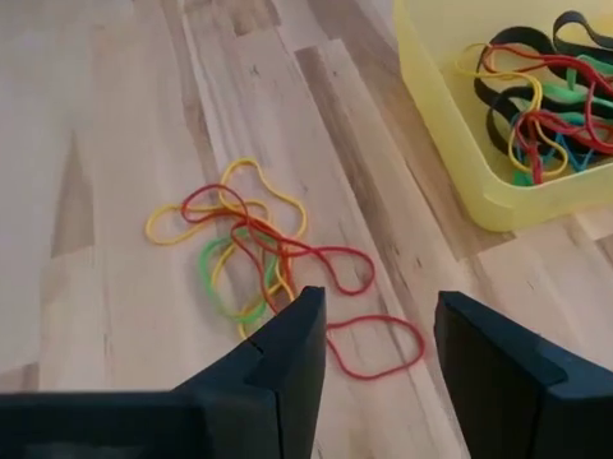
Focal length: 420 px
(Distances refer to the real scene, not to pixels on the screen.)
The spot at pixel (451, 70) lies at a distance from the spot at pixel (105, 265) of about 296 millimetres.
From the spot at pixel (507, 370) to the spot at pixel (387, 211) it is 216 millimetres.
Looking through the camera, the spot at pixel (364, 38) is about 360 millimetres away.
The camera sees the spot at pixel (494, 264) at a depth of 246 millimetres.
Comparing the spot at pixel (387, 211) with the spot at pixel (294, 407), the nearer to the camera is the spot at pixel (294, 407).
